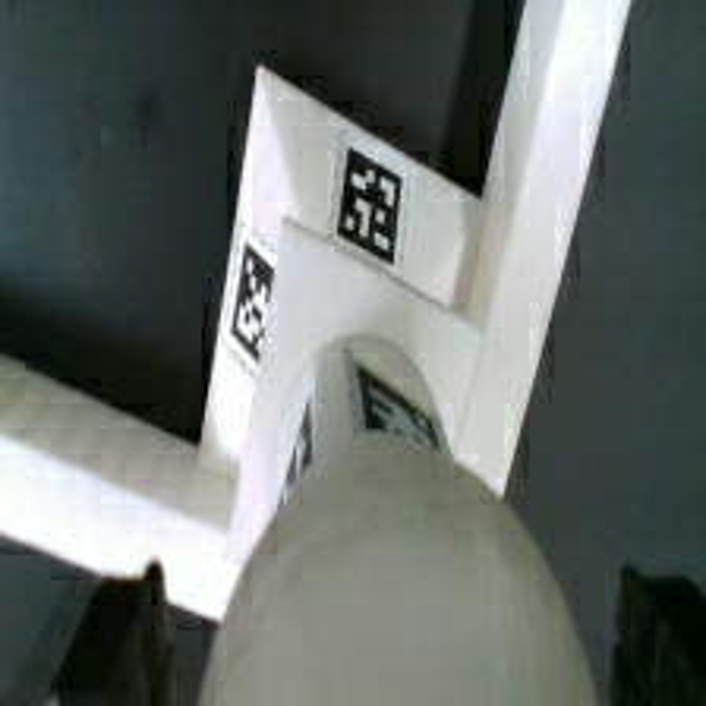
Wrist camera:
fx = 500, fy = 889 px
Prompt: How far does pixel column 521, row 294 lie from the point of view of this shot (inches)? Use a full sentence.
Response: Relative to the camera, pixel column 521, row 294 sits at a depth of 6.7 inches.

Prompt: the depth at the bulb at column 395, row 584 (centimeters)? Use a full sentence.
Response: The bulb at column 395, row 584 appears at a camera distance of 6.0 centimeters.

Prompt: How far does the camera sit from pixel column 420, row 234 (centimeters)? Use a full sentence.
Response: The z-distance from the camera to pixel column 420, row 234 is 17.7 centimeters.

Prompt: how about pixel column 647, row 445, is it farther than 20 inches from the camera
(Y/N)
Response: N

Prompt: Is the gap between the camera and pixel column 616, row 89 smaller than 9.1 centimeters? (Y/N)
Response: N

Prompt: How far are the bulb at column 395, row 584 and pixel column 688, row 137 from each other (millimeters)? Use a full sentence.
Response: The real-world distance between the bulb at column 395, row 584 and pixel column 688, row 137 is approximately 200 millimeters.

